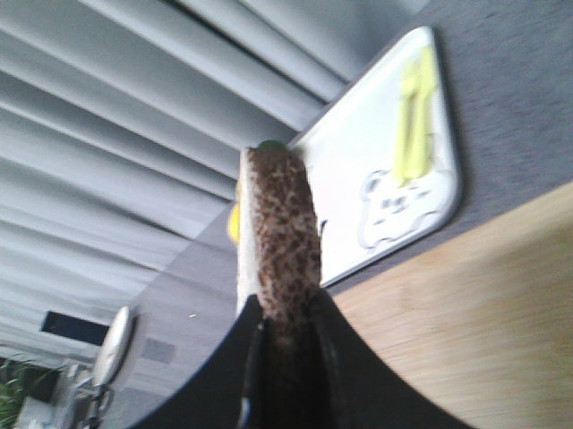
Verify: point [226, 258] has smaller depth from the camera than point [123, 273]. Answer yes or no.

yes

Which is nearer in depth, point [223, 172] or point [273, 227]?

point [273, 227]

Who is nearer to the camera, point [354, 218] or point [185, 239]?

point [354, 218]

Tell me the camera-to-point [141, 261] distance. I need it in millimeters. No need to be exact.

1155 millimetres

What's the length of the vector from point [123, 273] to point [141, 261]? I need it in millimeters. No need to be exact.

111 millimetres

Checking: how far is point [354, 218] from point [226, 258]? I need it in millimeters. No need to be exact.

355 millimetres

